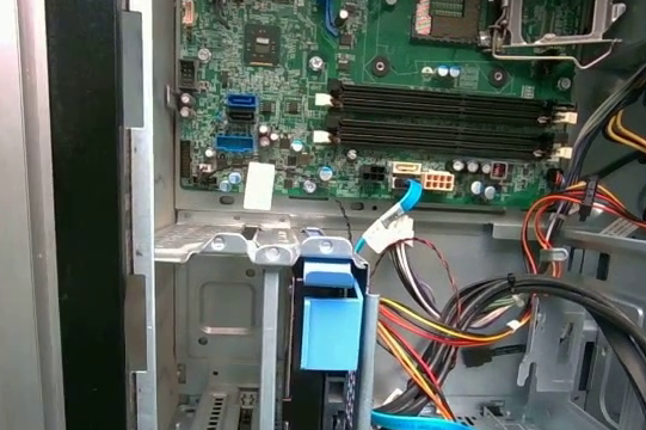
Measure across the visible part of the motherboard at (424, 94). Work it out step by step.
Actual size ≈ 24.3 cm
Edges: (177, 94), (570, 94)
Apparent size = 570 - 177 = 393 px
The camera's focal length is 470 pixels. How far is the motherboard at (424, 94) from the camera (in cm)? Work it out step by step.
Distance = focal length · actual size / apparent size = 470 · 24.3 / 393 = 29.1 cm
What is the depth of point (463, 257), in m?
0.325
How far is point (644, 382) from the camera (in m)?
0.217
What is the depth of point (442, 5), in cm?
28.0
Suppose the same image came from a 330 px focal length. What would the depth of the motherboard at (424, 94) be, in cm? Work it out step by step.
Distance = focal length · actual size / apparent size = 330 · 24.3 / 393 = 20.4 cm
